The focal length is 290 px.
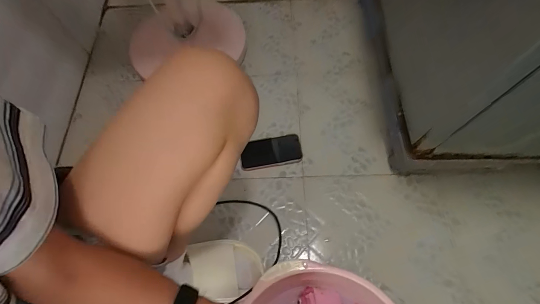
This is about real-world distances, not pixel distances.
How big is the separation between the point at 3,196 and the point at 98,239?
0.131 metres

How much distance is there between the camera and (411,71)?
60.0 cm

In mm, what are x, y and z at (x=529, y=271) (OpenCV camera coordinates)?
(505, 231, 550)

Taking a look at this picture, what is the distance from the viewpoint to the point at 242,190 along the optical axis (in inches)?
25.70

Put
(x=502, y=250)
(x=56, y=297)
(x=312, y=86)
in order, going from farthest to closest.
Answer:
(x=312, y=86)
(x=502, y=250)
(x=56, y=297)

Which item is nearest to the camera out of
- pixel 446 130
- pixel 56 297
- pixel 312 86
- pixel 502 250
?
pixel 56 297

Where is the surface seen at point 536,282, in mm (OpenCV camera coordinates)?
(511, 250, 542)

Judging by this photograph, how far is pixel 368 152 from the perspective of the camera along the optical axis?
2.220ft

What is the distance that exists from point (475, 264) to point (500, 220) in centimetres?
11.5

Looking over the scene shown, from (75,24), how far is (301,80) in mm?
603

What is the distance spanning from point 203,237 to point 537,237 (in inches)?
27.13

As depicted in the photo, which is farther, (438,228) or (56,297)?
(438,228)

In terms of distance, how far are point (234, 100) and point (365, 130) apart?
487 mm

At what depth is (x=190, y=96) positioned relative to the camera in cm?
30.5

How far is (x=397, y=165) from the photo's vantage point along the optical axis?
0.630 meters

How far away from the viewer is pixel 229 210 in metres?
0.634

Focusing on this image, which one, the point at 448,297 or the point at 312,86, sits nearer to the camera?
the point at 448,297

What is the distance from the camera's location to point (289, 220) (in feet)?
2.055

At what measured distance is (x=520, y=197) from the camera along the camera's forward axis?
2.019 feet

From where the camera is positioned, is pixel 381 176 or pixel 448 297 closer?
pixel 448 297

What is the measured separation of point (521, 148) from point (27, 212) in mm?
731

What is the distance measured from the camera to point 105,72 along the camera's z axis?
77.5 centimetres

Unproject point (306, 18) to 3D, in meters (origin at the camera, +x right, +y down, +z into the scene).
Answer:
(0.110, -0.407, 0.869)
